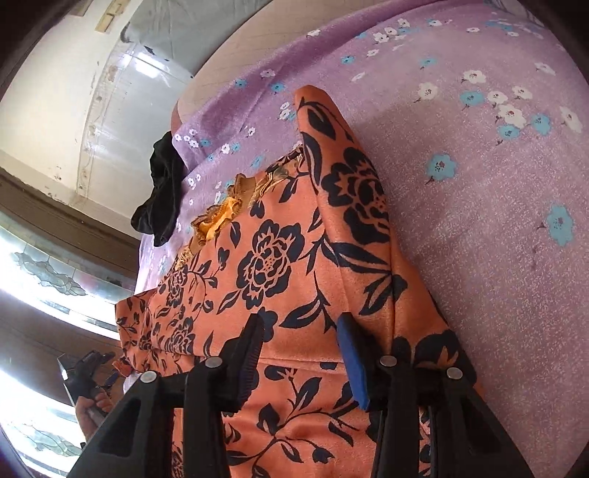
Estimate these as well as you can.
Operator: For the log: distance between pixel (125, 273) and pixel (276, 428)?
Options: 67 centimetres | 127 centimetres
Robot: 127 centimetres
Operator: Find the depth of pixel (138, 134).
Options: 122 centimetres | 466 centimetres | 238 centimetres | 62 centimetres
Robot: 122 centimetres
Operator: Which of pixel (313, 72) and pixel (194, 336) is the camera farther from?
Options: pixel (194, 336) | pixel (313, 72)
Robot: pixel (313, 72)
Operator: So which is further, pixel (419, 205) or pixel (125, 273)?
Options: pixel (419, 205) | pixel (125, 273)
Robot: pixel (125, 273)
